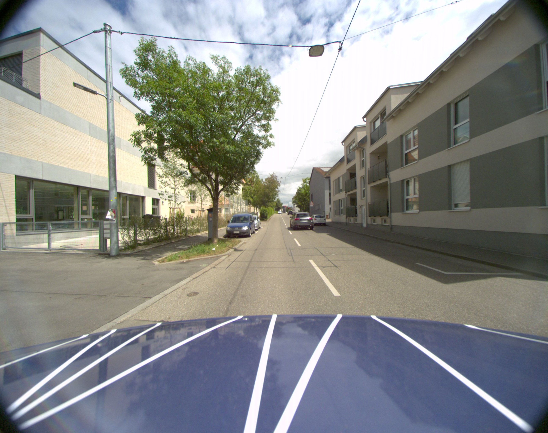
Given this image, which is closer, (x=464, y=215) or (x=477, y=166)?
(x=477, y=166)

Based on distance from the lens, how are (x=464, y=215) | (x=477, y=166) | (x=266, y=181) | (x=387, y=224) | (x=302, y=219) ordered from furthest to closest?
(x=266, y=181) > (x=302, y=219) > (x=387, y=224) > (x=464, y=215) > (x=477, y=166)

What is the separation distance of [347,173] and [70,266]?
23.0m

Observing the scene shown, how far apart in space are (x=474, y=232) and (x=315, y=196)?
4424 centimetres

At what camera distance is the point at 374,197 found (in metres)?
16.6

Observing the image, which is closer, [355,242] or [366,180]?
[355,242]

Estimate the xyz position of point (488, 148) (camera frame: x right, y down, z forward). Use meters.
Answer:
(8.08, -2.65, 7.28)

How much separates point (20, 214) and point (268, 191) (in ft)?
105

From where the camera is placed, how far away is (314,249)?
9.25 meters

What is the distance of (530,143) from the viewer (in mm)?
6067

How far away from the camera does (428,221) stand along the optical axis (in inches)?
405

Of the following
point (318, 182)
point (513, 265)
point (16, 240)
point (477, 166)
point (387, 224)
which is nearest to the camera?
point (513, 265)

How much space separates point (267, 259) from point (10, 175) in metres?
13.0

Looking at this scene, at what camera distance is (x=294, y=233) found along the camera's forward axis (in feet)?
55.0

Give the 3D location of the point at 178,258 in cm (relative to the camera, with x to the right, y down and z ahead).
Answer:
(-360, 149, 721)

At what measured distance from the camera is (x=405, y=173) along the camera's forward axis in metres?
12.1

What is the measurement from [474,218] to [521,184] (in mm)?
1900

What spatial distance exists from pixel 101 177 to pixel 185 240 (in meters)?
8.56

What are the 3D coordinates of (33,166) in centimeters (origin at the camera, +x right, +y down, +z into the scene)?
(-1271, -275, 1013)

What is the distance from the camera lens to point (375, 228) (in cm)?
1606

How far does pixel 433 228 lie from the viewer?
32.8 ft

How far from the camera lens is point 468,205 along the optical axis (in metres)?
8.28

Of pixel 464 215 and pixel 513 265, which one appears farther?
pixel 464 215
